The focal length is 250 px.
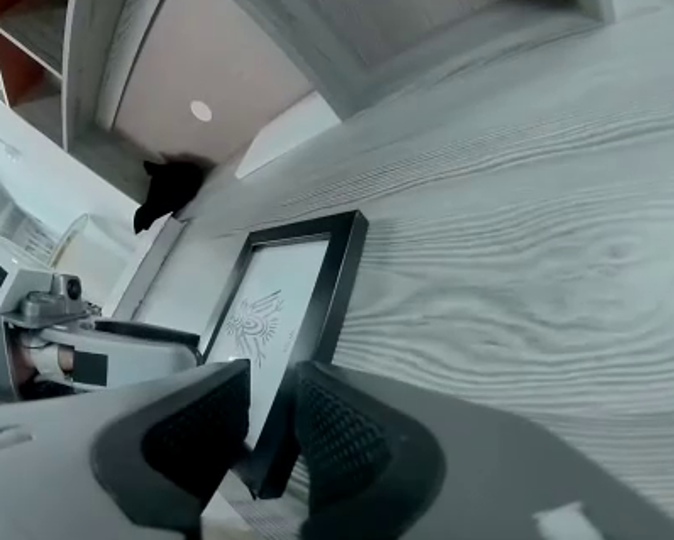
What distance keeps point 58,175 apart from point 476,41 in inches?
65.94

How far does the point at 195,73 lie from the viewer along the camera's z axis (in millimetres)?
315

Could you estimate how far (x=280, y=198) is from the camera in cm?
24.6

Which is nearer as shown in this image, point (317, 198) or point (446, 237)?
point (446, 237)

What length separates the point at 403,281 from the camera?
0.417 feet

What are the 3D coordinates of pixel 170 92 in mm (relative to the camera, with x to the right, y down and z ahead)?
(-308, -343, 350)

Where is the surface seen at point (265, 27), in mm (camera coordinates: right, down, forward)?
(-52, -211, 160)

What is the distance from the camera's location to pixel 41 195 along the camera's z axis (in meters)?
1.14

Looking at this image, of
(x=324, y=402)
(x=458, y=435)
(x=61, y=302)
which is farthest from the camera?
(x=61, y=302)

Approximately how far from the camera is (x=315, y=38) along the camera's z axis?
0.20 m

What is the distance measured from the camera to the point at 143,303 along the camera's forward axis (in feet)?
1.20

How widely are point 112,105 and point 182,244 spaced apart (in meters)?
0.41

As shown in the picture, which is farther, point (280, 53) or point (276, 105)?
point (276, 105)

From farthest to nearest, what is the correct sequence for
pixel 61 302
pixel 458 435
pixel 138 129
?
pixel 138 129 → pixel 61 302 → pixel 458 435

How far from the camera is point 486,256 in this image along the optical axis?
109 millimetres

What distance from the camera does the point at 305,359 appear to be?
0.12m

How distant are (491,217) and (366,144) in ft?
0.42

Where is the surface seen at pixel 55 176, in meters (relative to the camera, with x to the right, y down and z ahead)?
(-1.495, -0.472, 0.793)

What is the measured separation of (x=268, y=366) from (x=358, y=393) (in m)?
0.07

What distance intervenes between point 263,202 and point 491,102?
0.23 meters

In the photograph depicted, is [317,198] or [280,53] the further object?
[280,53]

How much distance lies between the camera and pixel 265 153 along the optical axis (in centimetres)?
33.1

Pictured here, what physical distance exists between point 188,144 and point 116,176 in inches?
9.29
